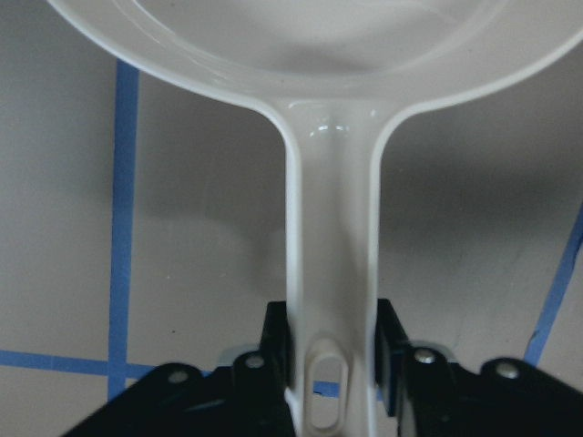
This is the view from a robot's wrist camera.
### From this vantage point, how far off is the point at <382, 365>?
about 14 centimetres

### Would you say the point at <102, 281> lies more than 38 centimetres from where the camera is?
no

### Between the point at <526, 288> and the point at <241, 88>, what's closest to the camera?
the point at <241, 88>

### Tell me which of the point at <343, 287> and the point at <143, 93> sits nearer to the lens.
the point at <343, 287>

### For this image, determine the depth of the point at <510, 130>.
about 21 centimetres

